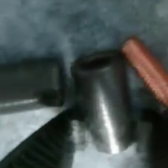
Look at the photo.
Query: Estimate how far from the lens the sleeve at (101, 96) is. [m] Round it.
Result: 0.10 meters.
